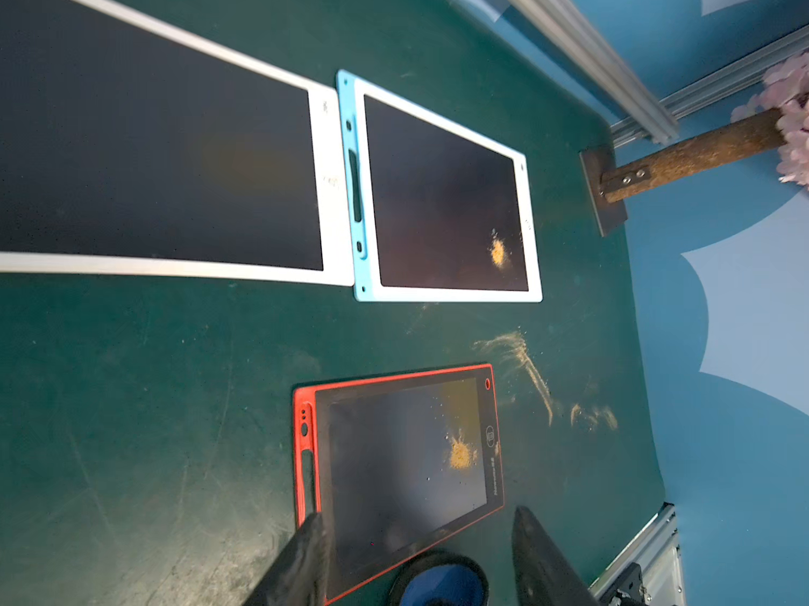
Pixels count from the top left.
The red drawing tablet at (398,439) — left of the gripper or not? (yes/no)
yes
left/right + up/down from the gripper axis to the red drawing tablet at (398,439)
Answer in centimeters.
1.7 cm to the left and 14.1 cm down
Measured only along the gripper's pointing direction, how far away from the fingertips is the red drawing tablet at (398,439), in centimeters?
15.9 cm
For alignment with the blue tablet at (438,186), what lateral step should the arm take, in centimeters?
1.9 cm to the right
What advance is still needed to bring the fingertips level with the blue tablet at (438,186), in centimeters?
31.0 cm
